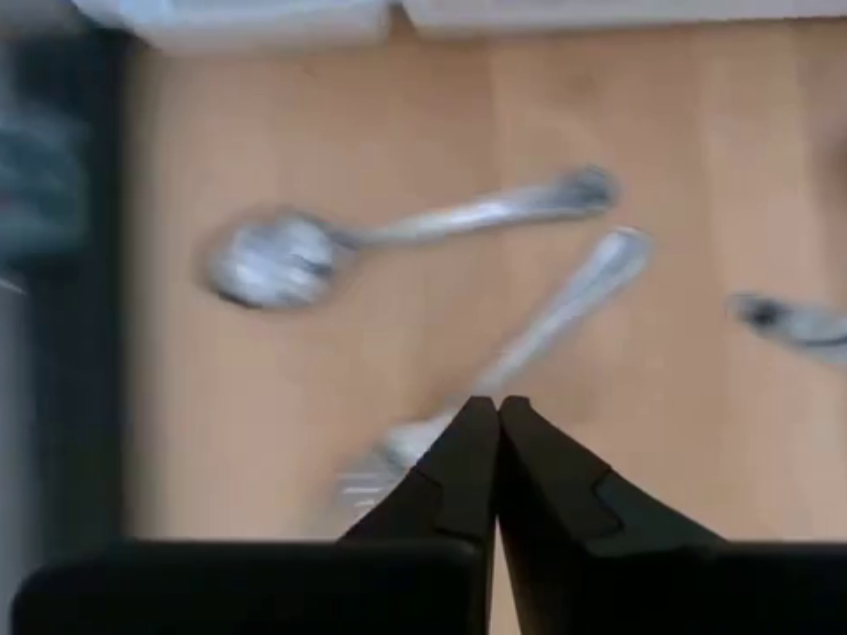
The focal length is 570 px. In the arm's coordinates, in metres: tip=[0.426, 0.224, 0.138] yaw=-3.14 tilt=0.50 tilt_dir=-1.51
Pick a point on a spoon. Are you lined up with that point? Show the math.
Spoon: pixel (281, 254)
Where the gripper would land: (484, 416)
Gap right in the image ≈ -0.086 m
Gap up in the image ≈ 0.068 m
Image right, in the arm's axes = (cos(yaw), sin(yaw)) = (cos(-3.14), sin(-3.14)) = (-1.000, -0.002)
Image up, in the arm's axes = (-sin(yaw), cos(yaw)) = (0.002, -1.000)
Move = gap right * image right + gap up * image up = -0.086 * (-1.000, -0.002) + 0.068 * (0.002, -1.000) = (0.086, -0.068) m
Goal = tip + move = (0.426, 0.224) + (0.086, -0.068) = (0.512, 0.156) m
Length of the move = sqrt(0.086^2 + (-0.068)^2) = 0.110 m
Lined up (within 0.02 m)? 0.110 >= 0.02, so no
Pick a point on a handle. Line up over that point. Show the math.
Handle: pixel (576, 196)
Where the gripper would land: (484, 416)
Gap right in the image ≈ 0.041 m
Gap up in the image ≈ 0.095 m
Image right, in the arm's axes = (cos(yaw), sin(yaw)) = (cos(-3.14), sin(-3.14)) = (-1.000, -0.002)
Image up, in the arm's axes = (-sin(yaw), cos(yaw)) = (0.002, -1.000)
Move = gap right * image right + gap up * image up = 0.041 * (-1.000, -0.002) + 0.095 * (0.002, -1.000) = (-0.041, -0.095) m
Goal = tip + move = (0.426, 0.224) + (-0.041, -0.095) = (0.385, 0.129) m
Length of the move = sqrt((-0.041)^2 + (-0.095)^2) = 0.103 m
Lined up before the move (within 0.02 m)? 0.103 >= 0.02, so no
